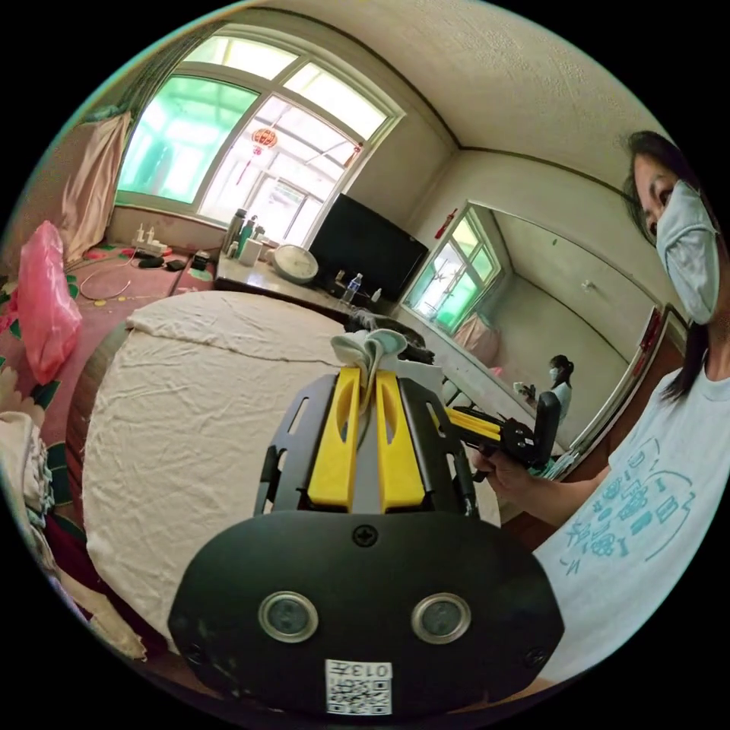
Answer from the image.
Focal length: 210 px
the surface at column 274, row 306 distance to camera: 90cm
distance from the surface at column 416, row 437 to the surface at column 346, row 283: 174cm
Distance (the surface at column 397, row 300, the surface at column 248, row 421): 171cm
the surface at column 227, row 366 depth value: 46cm
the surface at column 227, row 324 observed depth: 59cm
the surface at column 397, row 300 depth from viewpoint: 185cm
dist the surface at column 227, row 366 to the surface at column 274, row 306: 54cm
